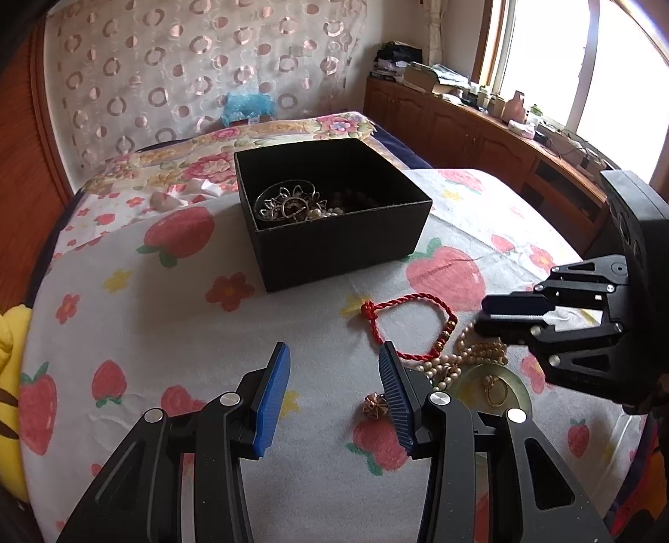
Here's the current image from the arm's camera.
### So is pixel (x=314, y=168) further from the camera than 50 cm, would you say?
no

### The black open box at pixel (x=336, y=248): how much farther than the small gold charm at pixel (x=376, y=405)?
4.4 cm

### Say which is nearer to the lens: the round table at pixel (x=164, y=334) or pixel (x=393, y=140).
the round table at pixel (x=164, y=334)

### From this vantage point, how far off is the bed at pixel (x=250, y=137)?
106.1 cm

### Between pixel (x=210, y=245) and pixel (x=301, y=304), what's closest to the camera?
pixel (x=301, y=304)

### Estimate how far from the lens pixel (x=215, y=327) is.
16.0 cm

